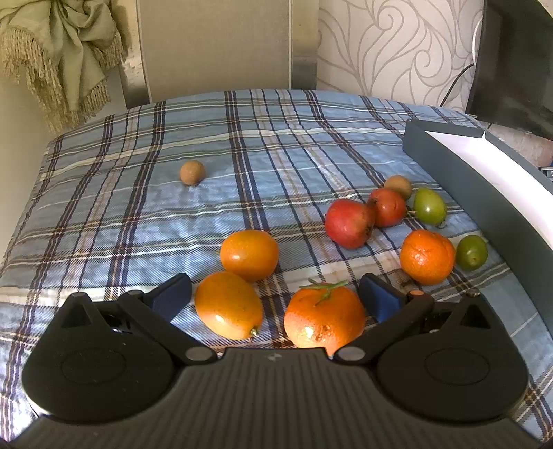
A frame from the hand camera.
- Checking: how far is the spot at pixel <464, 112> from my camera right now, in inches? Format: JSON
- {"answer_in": 24}
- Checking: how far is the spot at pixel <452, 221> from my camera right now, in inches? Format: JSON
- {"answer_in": 8}
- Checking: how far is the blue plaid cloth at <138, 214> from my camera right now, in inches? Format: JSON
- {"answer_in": 8}
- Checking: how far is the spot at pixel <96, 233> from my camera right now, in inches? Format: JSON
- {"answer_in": 7}
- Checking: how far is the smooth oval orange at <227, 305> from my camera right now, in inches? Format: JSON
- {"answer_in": 5}
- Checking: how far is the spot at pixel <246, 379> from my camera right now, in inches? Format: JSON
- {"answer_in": 2}
